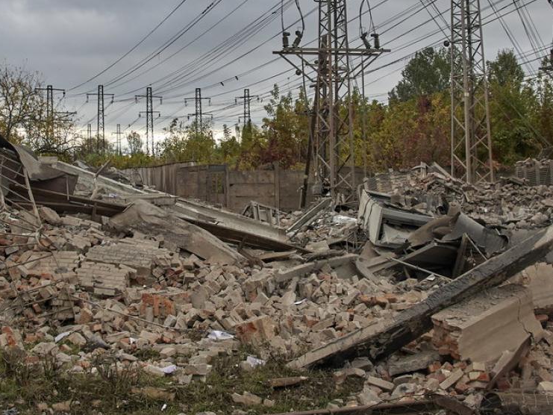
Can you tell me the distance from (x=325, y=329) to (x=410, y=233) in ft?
19.4

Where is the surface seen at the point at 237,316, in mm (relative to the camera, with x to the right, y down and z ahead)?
(-489, 1360, 11111)

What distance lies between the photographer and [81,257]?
12818 millimetres

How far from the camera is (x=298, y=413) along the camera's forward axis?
7.59 m

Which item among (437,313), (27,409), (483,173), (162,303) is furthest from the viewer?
(483,173)

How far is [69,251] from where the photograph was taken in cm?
1305

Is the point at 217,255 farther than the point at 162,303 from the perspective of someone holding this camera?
Yes

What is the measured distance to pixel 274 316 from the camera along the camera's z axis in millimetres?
11210

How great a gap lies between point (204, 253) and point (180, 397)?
21.2 feet

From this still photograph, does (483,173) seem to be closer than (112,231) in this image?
No

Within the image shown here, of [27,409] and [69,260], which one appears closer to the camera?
[27,409]

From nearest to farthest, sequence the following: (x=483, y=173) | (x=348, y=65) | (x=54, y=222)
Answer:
1. (x=54, y=222)
2. (x=348, y=65)
3. (x=483, y=173)

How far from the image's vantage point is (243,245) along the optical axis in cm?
1640

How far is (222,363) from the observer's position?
9.23 meters

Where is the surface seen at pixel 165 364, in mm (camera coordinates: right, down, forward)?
(-1165, 1638, 9299)

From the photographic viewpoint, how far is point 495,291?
9.55 meters

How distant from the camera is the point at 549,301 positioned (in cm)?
1034

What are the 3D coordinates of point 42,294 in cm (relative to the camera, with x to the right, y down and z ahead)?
(-299, 111, 1130)

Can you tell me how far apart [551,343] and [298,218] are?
15.9 meters

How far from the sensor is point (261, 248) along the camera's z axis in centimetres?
1669

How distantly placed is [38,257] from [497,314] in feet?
21.8

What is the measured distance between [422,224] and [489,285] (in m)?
7.17

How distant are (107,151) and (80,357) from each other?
204ft
